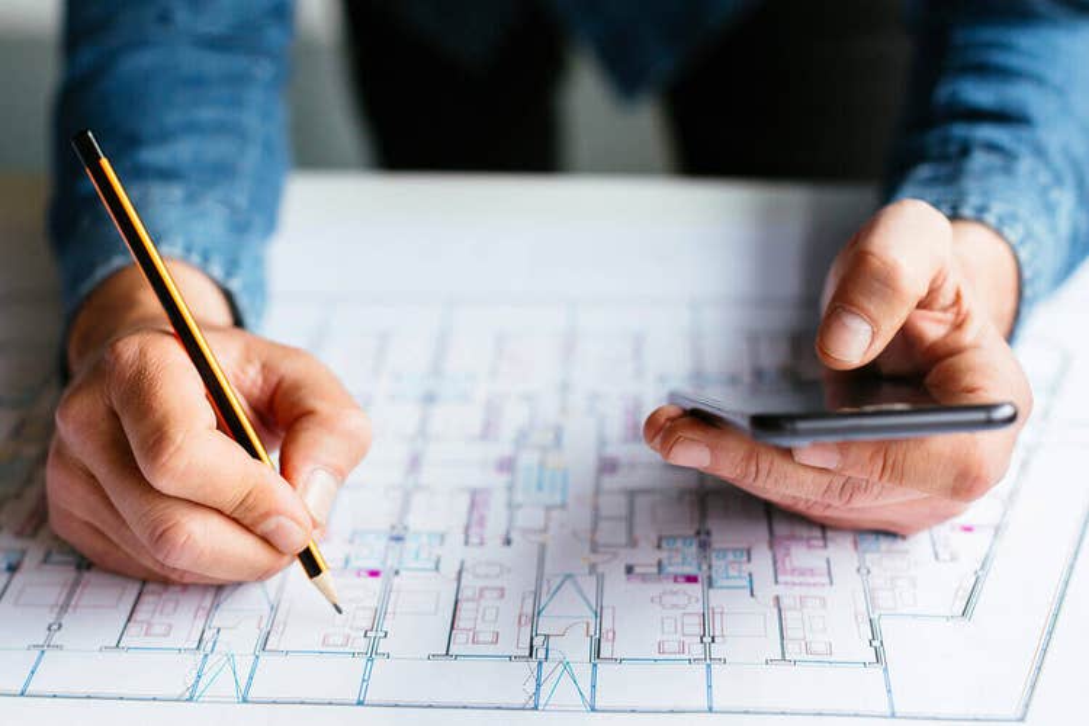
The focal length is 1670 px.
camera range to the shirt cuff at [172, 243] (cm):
67.3
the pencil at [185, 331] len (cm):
17.7
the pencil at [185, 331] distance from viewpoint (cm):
55.1
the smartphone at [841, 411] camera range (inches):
19.5
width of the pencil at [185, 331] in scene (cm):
0.7
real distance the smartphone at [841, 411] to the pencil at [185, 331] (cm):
21.5
